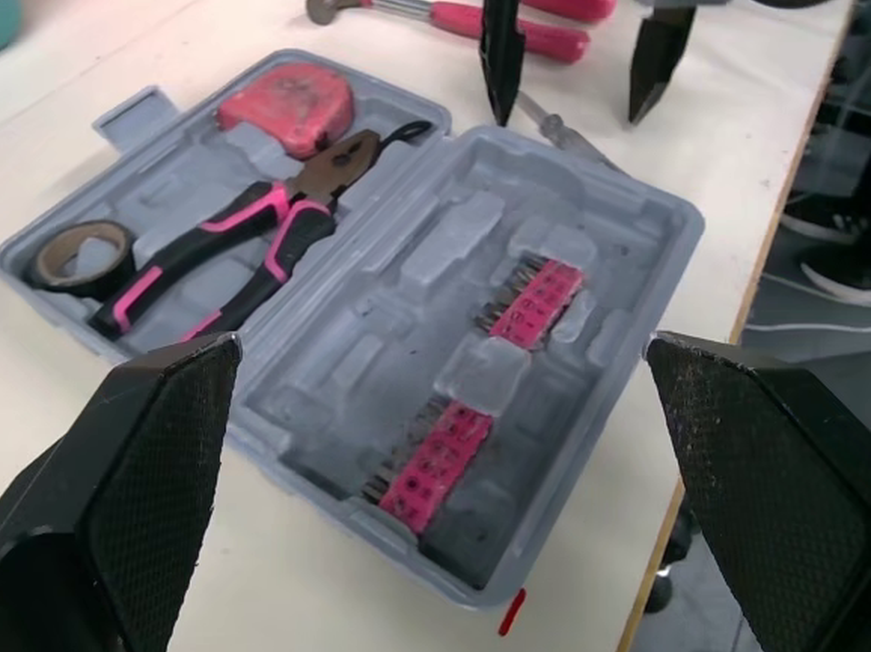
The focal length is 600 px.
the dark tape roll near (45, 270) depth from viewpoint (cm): 25.9
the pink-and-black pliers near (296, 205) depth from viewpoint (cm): 27.4
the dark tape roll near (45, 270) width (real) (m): 0.044
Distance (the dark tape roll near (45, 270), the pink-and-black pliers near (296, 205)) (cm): 11.3
